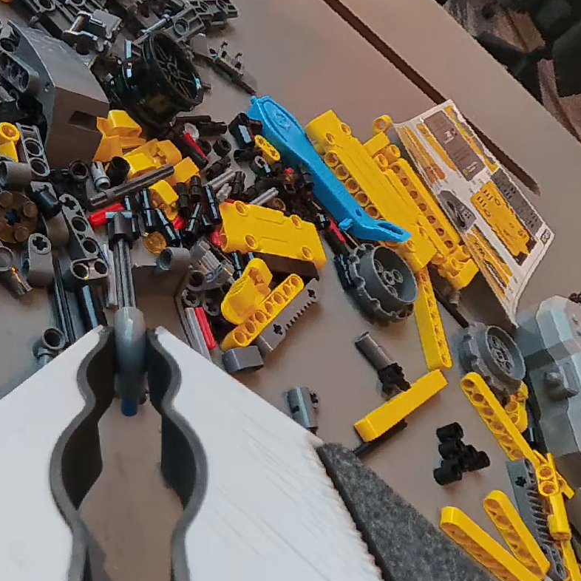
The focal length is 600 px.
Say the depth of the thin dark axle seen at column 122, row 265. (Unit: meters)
0.194 m
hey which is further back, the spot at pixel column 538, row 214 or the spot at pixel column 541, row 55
the spot at pixel column 541, row 55
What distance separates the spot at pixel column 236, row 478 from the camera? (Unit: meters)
0.087 m
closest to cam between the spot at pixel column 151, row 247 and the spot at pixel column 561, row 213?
the spot at pixel column 151, row 247
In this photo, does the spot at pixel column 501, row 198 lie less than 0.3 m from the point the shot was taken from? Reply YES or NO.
NO
